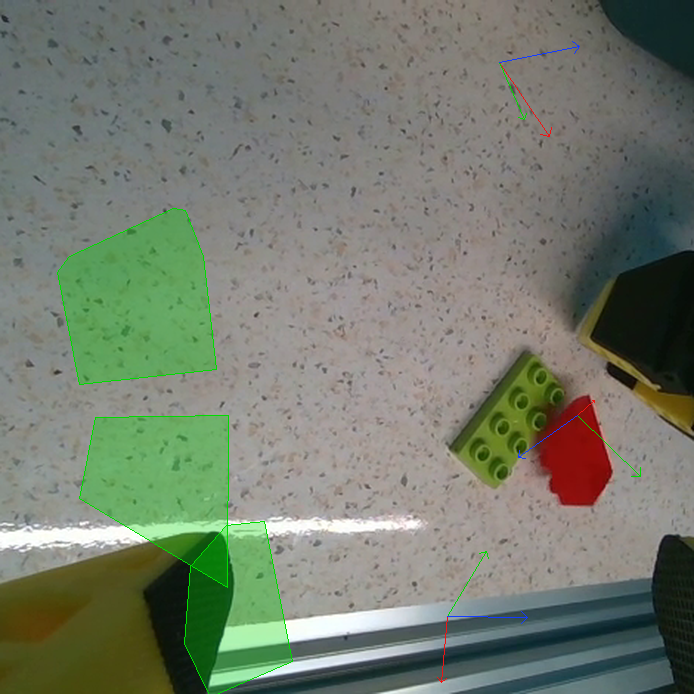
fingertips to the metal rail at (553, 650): 67 millimeters to the right, 243 millimeters down, 159 millimeters forward
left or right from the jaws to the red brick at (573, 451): Right
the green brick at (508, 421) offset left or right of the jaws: 32 millimeters to the right
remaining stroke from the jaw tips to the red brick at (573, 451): 174 millimeters
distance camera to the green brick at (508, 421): 279 millimeters
